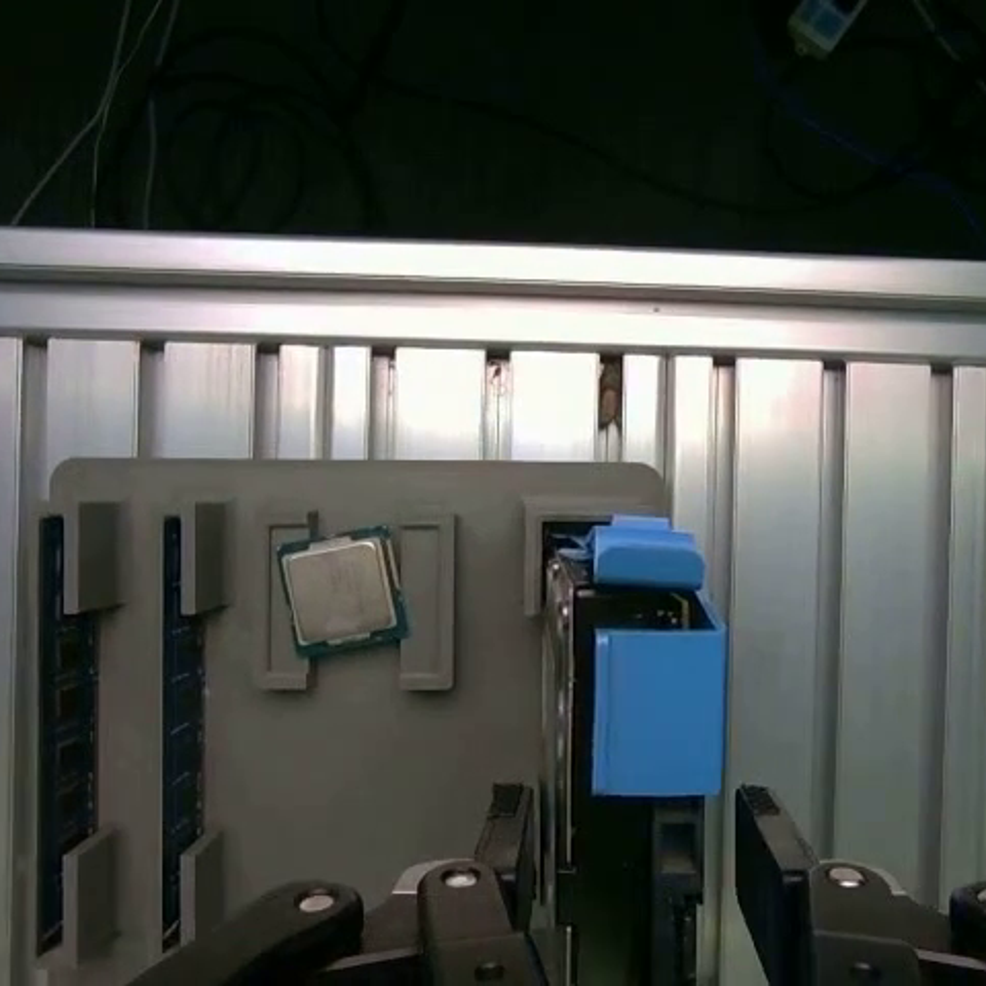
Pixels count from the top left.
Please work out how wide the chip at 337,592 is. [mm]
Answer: 36 mm, roughly.
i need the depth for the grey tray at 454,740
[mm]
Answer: About 277 mm from the camera.
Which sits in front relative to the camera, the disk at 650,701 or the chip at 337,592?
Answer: I'd say the disk.
